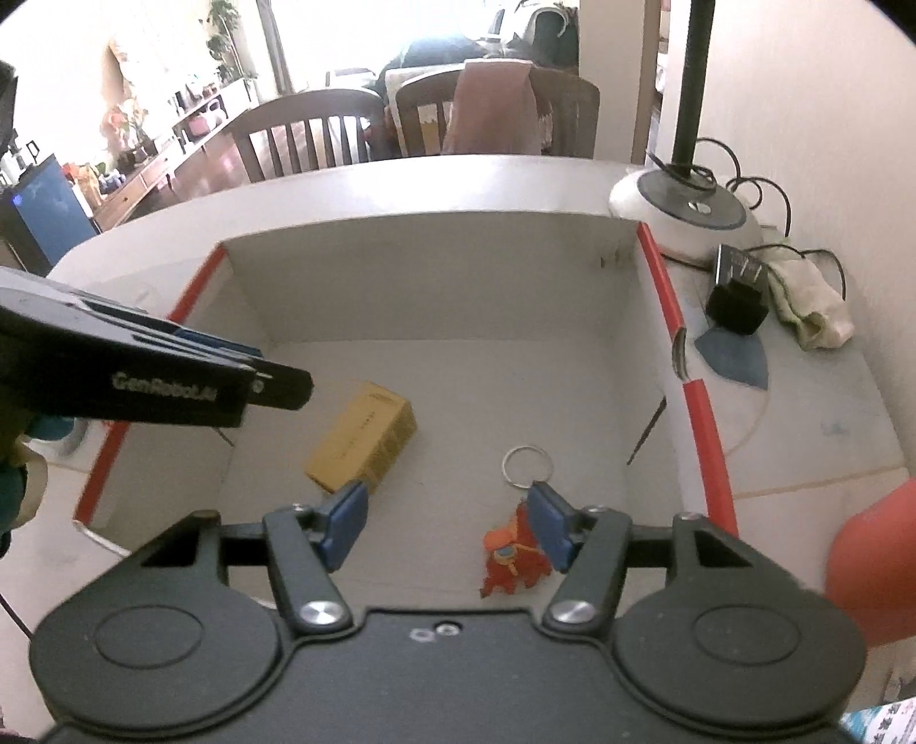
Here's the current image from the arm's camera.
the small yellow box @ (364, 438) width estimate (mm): 41
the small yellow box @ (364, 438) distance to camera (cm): 23
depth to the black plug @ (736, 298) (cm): 27
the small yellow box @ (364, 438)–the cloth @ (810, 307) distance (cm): 40
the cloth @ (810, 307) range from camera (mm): 282
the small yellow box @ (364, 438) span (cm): 7
